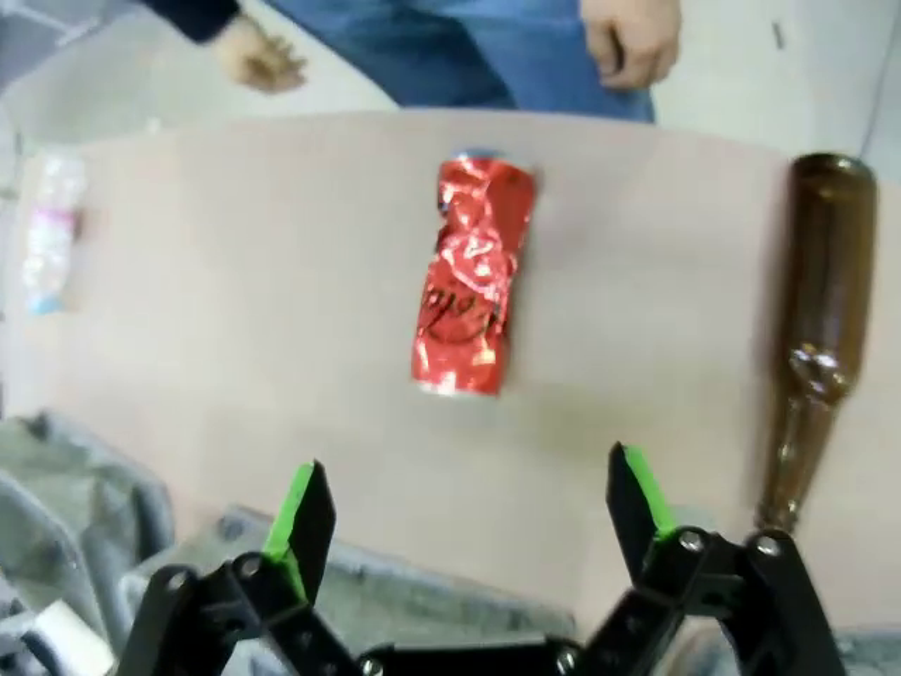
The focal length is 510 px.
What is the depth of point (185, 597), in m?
0.082
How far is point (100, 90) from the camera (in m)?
1.366
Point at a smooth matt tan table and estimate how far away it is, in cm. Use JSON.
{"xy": [213, 324], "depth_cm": 33.1}
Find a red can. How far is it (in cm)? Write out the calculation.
Location: (472, 276)
Endpoints: (455, 392), (491, 158)
Apparent size = √((491 - 455)² + (392 - 158)²) = 237 px
Physical size ≈ 10.5 cm
Depth = focal length × physical size / apparent size = 510 × 10.5 / 237 = 22.6 cm
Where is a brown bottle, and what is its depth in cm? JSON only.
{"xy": [824, 282], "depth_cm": 17.4}
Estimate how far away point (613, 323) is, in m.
0.233
